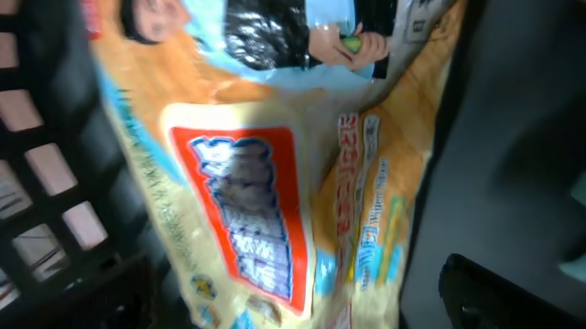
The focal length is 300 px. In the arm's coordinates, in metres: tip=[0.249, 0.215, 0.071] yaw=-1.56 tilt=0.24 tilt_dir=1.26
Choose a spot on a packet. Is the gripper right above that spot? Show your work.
Packet: at (266, 184)
Where the gripper would land: (302, 242)
Error right in the image ≈ -0.011 m
Error up in the image ≈ 0.024 m
Image right, in the arm's axes = (cos(yaw), sin(yaw)) = (cos(-1.56), sin(-1.56)) = (0.011, -1.000)
Image up, in the arm's axes = (-sin(yaw), cos(yaw)) = (1.000, 0.011)
Move = error right × image right + error up × image up = -0.011 × (0.011, -1.000) + 0.024 × (1.000, 0.011) = (0.024, 0.011) m
New position = tip + move = (0.249, 0.215) + (0.024, 0.011) = (0.273, 0.226) m
Length of the move = √(0.024² + 0.011²) = 0.026 m
Lined up (within 0.02 m)? 0.026 ≥ 0.02, so no
